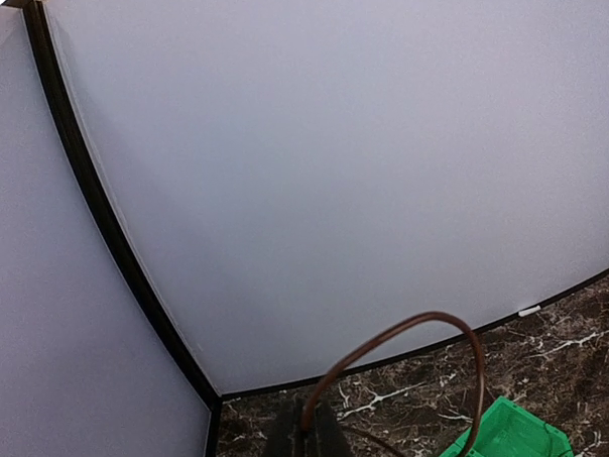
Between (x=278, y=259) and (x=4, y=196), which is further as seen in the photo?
(x=278, y=259)

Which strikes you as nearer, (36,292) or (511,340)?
(36,292)

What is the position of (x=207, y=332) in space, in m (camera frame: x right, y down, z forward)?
(-0.208, 0.223, 0.700)

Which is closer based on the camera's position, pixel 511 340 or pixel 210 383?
pixel 511 340

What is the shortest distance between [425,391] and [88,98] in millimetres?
842

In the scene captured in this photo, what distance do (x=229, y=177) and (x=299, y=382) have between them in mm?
489

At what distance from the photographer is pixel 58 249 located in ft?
1.418

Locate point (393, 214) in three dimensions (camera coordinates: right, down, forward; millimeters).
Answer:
(162, -26, 616)

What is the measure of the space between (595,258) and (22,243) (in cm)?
121.2

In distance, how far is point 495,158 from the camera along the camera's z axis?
1.920 feet

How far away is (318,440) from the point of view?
0.070 meters

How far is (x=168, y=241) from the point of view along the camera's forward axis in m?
0.608

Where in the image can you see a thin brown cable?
[443,317]

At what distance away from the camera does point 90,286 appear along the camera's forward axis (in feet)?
1.604

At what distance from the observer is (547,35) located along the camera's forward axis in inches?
19.10

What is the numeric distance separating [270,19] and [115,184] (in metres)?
0.386

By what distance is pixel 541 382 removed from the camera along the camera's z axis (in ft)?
1.727

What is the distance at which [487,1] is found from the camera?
18.13 inches
